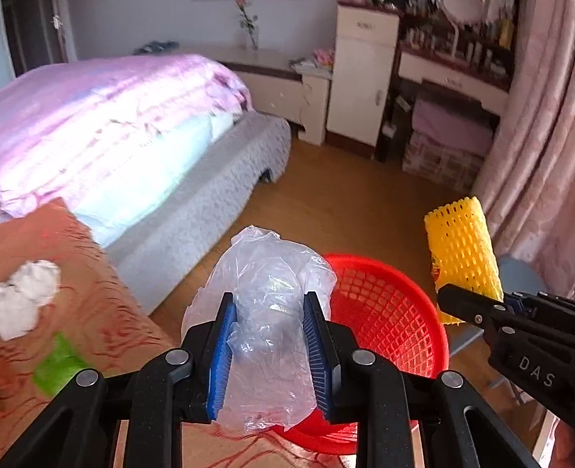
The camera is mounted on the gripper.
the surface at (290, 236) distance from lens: 1.086 m
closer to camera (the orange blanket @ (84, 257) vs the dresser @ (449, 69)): the orange blanket
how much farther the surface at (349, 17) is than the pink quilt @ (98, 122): 0.449 m
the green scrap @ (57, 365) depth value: 0.144 m
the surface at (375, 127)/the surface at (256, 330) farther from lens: the surface at (375, 127)
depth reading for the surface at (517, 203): 0.606 m
